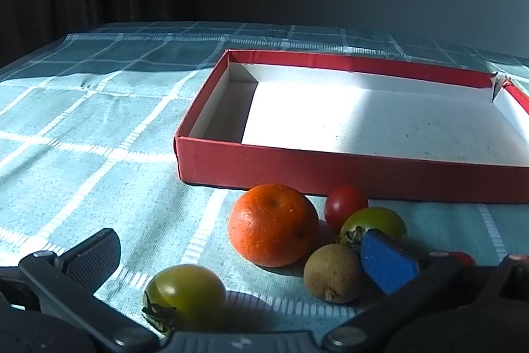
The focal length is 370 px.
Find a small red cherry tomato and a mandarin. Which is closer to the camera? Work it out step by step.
Small red cherry tomato: at (345, 200), depth ≈ 19.3 cm
Mandarin: at (274, 224), depth ≈ 16.7 cm
Compare the depths: 16.7 < 19.3
Answer: mandarin
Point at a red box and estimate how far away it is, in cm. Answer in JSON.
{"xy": [312, 122], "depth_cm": 30.9}
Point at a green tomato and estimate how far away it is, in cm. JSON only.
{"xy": [186, 295], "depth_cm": 12.8}
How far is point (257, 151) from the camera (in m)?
0.21
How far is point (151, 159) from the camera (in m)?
0.26
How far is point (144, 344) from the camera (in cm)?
6.0
